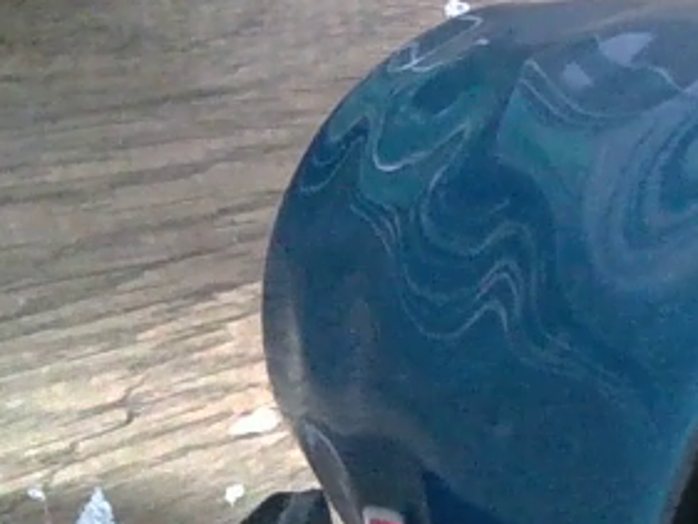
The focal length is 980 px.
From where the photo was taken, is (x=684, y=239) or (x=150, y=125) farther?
(x=150, y=125)

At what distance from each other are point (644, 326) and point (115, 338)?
175 millimetres

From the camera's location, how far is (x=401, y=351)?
0.100 metres

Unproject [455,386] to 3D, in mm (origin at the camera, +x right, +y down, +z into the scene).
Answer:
(10, 11, 91)

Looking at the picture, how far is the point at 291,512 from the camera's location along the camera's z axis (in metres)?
0.089

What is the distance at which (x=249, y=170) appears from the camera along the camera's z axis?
0.252m

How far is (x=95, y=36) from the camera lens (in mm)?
245

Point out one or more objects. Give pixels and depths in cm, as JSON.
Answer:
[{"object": "dark blue cup", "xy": [560, 286], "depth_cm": 8.1}]

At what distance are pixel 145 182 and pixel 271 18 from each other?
0.192ft

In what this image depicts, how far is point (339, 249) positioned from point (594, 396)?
0.047 metres

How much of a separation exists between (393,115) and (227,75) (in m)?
0.146

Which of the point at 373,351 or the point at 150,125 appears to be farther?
the point at 150,125

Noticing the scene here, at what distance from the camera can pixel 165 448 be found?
8.99 inches

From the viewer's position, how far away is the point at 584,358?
0.249 ft

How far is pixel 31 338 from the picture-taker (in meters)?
0.223

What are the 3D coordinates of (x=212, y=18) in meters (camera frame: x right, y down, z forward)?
(-0.035, -0.063, 0.258)

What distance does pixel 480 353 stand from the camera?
0.089 m

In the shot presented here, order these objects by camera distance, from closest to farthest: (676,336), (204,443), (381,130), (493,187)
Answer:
(676,336) < (493,187) < (381,130) < (204,443)
